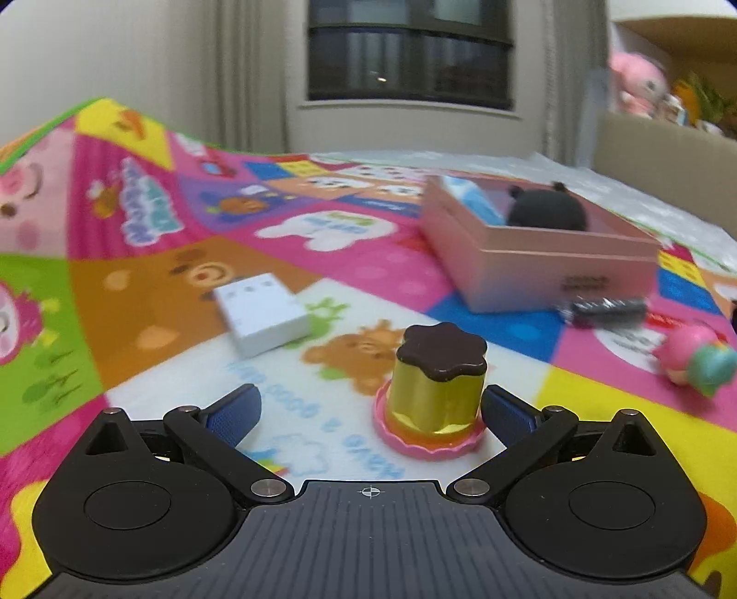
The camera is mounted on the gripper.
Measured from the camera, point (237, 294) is 23.4 centimeters away.
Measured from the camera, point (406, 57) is 181.0 centimeters away.
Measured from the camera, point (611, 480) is 5.2 centimeters away.
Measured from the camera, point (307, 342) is 21.3 centimeters away.
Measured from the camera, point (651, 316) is 23.4 centimeters away.
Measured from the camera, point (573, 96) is 170.1 centimeters away.
